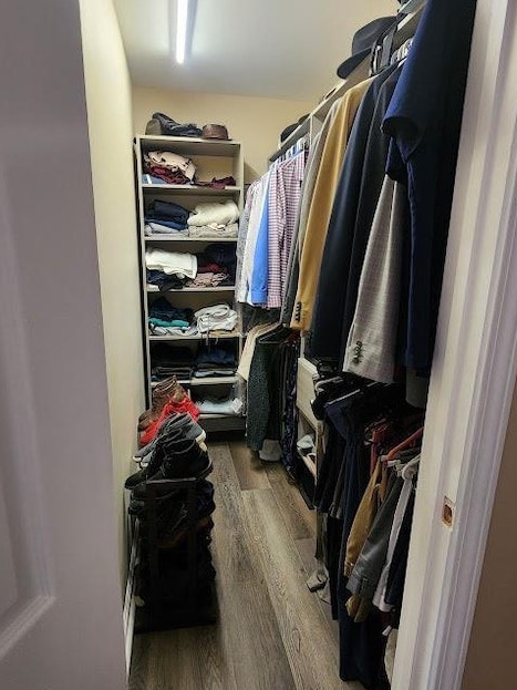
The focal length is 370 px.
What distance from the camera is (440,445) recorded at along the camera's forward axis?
0.72 meters

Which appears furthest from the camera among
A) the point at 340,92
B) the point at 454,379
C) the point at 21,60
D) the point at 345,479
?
the point at 340,92

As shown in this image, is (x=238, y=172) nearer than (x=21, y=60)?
No

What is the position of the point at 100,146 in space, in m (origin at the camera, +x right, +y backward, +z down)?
(-0.51, -1.19, -0.63)

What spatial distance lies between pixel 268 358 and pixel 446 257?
1695mm

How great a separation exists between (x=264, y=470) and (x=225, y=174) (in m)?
2.17

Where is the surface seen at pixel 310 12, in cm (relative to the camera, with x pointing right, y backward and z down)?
(24, -175, -154)

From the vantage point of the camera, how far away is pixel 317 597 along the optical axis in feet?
5.12

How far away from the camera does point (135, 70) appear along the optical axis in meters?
2.30

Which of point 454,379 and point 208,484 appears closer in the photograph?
point 454,379

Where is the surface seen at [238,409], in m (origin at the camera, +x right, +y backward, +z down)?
(-0.15, -2.75, 0.48)

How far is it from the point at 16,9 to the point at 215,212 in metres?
2.30

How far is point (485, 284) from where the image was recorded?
61 cm

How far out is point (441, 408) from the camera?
0.72 m

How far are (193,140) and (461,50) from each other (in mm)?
1987

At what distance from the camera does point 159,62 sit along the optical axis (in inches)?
86.5

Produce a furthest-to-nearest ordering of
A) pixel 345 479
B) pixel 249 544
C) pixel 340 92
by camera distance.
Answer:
pixel 249 544, pixel 340 92, pixel 345 479

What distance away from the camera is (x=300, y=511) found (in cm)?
209

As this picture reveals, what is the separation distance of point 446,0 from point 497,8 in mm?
147

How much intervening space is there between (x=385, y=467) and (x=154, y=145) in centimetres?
246

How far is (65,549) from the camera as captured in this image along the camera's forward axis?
1.61 feet

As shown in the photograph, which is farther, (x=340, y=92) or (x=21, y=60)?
(x=340, y=92)

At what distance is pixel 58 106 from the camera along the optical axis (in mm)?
436
